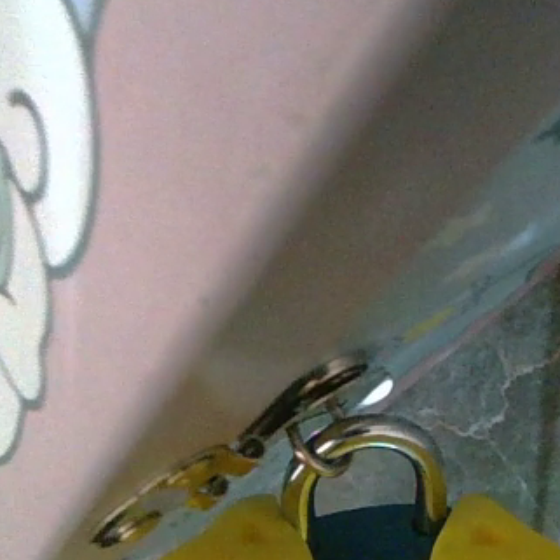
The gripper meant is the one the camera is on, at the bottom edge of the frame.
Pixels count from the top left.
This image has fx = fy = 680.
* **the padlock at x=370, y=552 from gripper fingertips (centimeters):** 1.5
